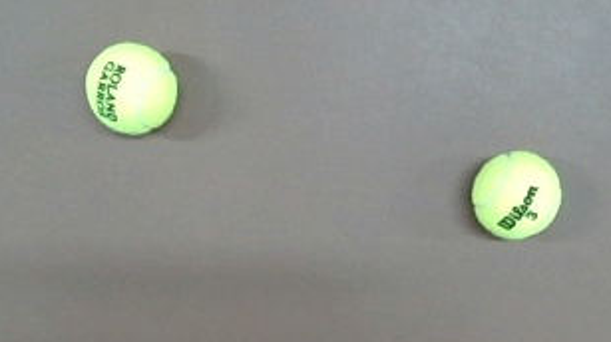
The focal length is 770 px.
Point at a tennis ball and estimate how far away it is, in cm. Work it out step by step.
Pixel: (132, 84)
Opposite edges: (131, 42), (131, 134)
Size in pixels = 134 - 42 = 92 px
Physical size: about 6.7 cm
Depth = focal length * physical size / size in pixels = 770 * 6.7 / 92 = 56.1 cm
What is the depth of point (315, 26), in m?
0.61
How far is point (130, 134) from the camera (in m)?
0.60
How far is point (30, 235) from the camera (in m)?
0.66
